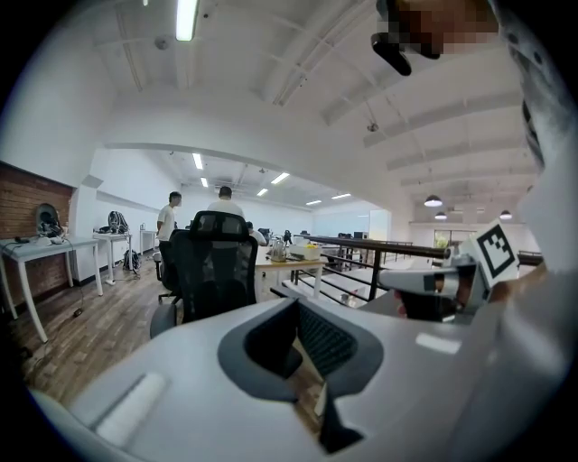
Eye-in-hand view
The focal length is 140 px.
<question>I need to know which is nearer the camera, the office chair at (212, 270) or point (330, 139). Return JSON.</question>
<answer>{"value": "office chair at (212, 270)"}</answer>
